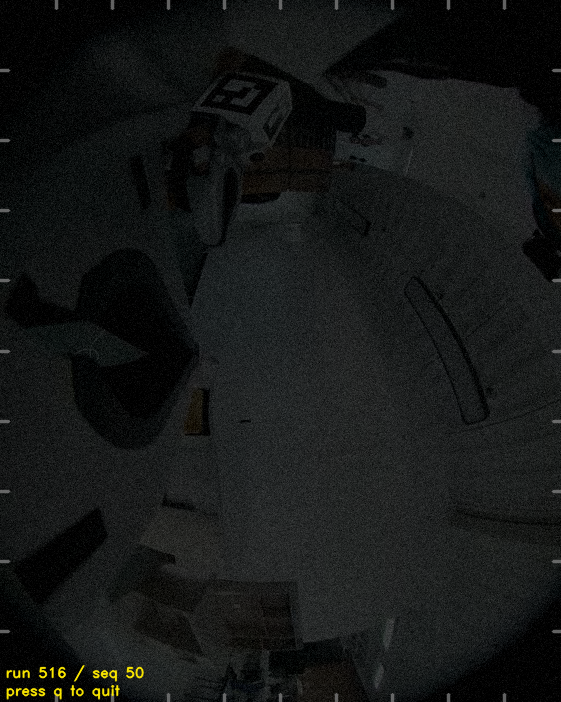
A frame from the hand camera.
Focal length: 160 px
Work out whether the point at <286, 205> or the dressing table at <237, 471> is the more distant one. Checking the point at <286, 205> against the dressing table at <237, 471>, the farther from the camera turns out to be the point at <286, 205>.
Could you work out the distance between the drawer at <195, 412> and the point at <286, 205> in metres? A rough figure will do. The estimated distance from the point at <286, 205> to the drawer at <195, 412> is 5.6 m.
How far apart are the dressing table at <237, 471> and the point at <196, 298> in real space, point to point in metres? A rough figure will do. Measured in 3D, the distance from the dressing table at <237, 471> to the point at <196, 298> is 1.9 m.
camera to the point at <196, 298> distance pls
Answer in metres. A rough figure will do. The range from the camera to the point at <196, 298> is 1.9 m.
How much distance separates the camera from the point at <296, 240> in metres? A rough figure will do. The distance between the lens and the point at <296, 240> is 2.6 m.
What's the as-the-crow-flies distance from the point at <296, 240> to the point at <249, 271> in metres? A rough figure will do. The direct distance between the point at <296, 240> and the point at <249, 271> works out to 1.2 m.
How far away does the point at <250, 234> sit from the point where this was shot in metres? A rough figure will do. The z-distance from the camera to the point at <250, 234> is 2.8 m.
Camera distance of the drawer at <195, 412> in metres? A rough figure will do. The distance from the camera to the drawer at <195, 412> is 0.8 m.
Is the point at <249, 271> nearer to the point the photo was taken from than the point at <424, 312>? No.
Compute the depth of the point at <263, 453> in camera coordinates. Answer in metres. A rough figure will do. The photo places the point at <263, 453> at a depth of 1.1 m.
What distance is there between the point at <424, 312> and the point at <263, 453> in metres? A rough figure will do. Going straight from the point at <424, 312> to the point at <263, 453> covers 1.6 m.
